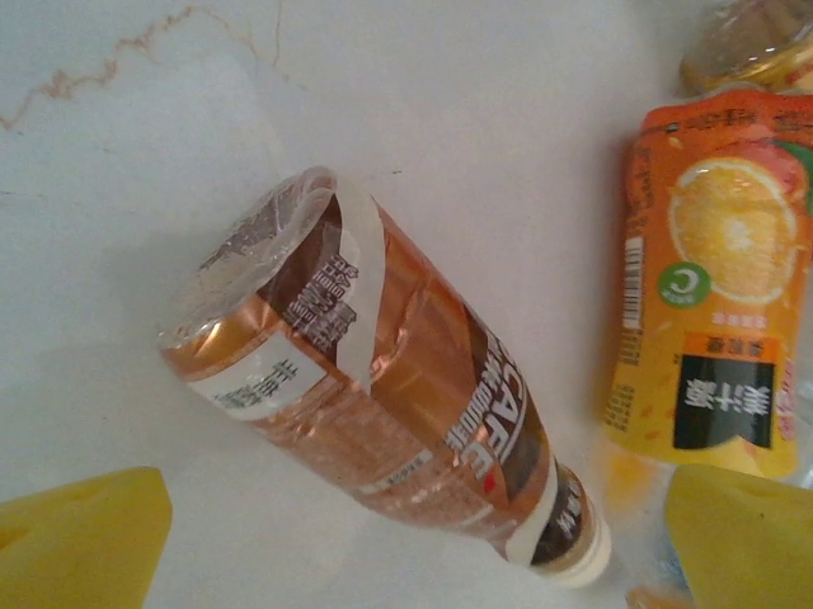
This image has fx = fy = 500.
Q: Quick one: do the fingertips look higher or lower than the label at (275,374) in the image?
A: Lower
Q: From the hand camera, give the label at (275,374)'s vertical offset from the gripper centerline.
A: Up by 20 mm
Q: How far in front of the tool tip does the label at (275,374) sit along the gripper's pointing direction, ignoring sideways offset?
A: 8 mm
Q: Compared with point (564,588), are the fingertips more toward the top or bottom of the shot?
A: Top
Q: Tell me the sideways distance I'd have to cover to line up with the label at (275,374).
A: Left by 26 mm
